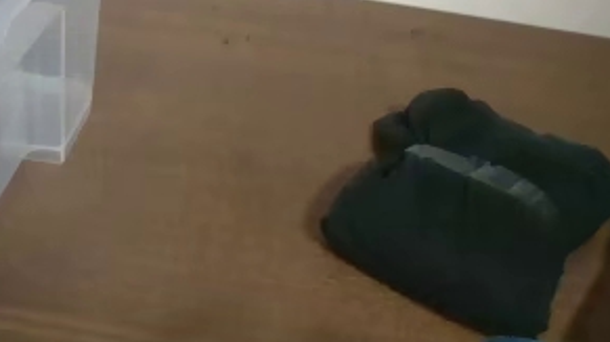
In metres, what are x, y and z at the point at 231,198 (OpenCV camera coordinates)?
(-0.040, 0.014, 0.371)

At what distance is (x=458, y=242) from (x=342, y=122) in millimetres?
148

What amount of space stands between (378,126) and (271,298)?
164 mm

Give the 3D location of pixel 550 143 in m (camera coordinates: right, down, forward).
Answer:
(0.143, -0.016, 0.396)

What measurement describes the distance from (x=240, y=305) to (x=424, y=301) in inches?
3.41

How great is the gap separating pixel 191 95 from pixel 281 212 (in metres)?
0.121

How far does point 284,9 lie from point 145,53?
143 mm

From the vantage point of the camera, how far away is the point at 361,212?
338 mm

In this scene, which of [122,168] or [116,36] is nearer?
[122,168]

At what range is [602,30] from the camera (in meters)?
0.636

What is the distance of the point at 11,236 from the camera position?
0.325 metres

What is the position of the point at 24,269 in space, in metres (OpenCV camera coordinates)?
(-0.127, 0.044, 0.311)

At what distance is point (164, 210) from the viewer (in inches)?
13.99

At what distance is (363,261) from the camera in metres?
0.335

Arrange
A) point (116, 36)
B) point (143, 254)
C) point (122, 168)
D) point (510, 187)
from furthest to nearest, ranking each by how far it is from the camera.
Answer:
point (116, 36) → point (122, 168) → point (510, 187) → point (143, 254)

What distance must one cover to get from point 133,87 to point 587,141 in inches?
12.55

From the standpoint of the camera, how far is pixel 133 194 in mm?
362

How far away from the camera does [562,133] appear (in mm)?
486

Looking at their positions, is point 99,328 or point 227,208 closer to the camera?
point 99,328

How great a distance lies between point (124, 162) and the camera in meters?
0.381

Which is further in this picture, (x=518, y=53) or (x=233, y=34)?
(x=518, y=53)

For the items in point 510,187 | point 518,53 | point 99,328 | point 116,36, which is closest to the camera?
point 99,328

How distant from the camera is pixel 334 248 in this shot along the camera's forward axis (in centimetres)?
34.7
